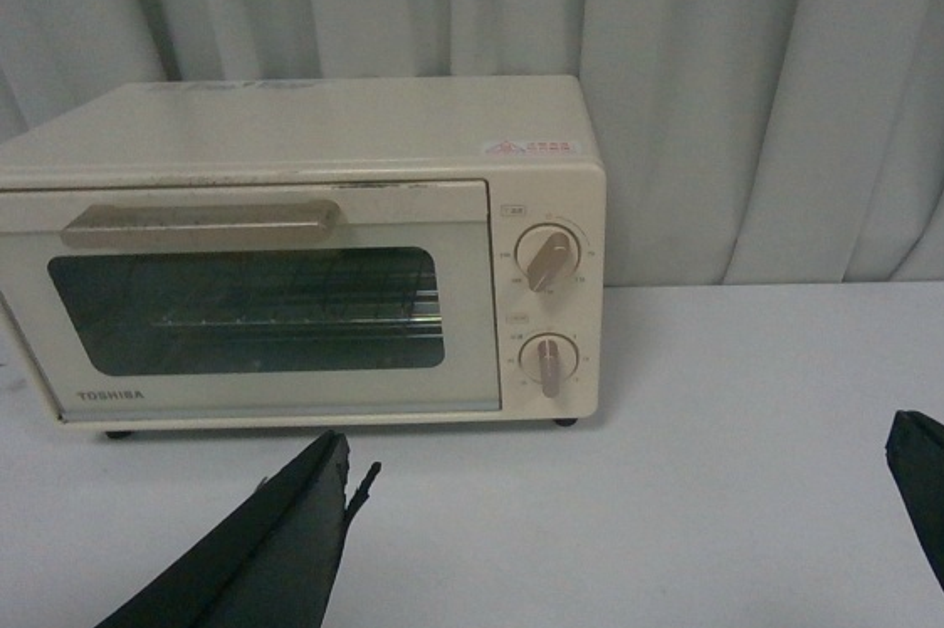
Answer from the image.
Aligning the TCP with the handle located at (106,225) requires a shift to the left.
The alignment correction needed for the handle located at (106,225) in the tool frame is 0.228 m left and 0.073 m down.
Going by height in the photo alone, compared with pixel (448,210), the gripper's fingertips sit lower.
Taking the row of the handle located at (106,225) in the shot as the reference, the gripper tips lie below it.
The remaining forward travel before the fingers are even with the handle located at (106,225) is 0.230 m.
